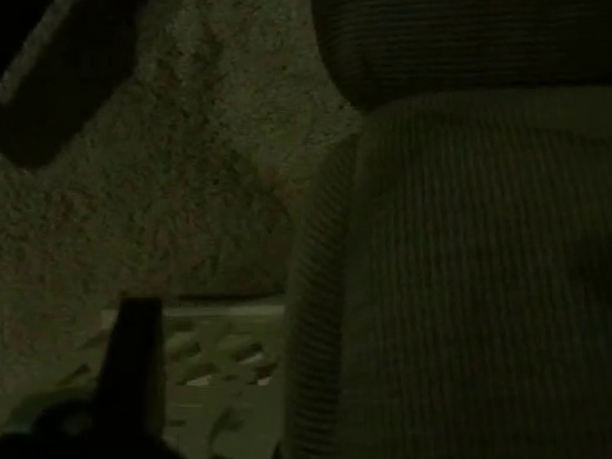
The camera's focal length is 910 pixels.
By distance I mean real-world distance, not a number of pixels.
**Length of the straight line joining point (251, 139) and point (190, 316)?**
217 millimetres.

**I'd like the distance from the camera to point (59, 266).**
1095 millimetres.

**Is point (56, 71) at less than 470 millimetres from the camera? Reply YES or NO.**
NO.

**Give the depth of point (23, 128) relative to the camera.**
1073 millimetres.

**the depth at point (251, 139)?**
1049 millimetres.

